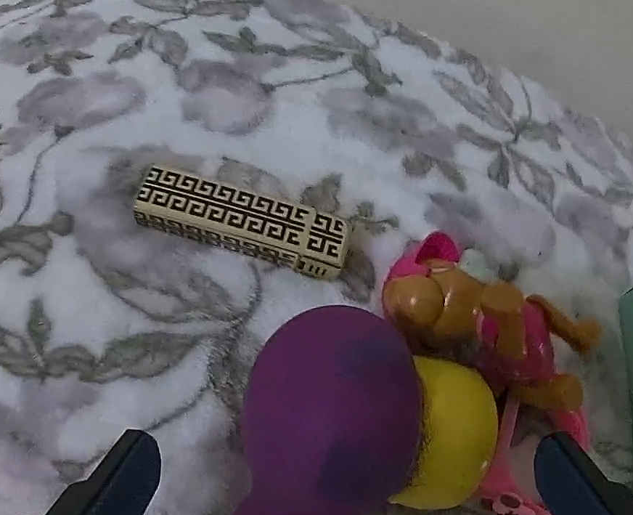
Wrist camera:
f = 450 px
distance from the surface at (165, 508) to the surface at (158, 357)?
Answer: Roughly 5.0 centimetres in a straight line.
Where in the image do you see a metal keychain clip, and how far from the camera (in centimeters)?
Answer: This photo doesn't show any metal keychain clip.
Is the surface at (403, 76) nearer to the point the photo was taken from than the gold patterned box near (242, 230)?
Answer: no
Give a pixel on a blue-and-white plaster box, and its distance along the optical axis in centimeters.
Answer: This photo doesn't show any blue-and-white plaster box.
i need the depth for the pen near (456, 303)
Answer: This image doesn't seem to have a pen in it.
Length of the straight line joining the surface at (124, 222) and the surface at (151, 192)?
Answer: About 1.8 centimetres apart.
